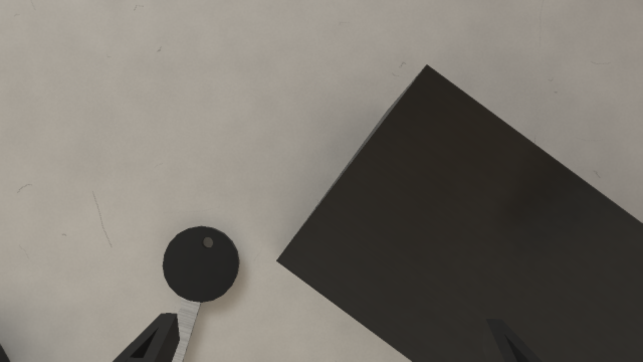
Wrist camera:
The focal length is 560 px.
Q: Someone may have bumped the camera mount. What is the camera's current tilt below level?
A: 89°.
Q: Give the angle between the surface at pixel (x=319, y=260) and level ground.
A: 47°.
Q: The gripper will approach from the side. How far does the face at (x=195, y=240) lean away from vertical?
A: 90°.
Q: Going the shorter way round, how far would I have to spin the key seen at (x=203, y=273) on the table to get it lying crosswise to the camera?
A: 64°.
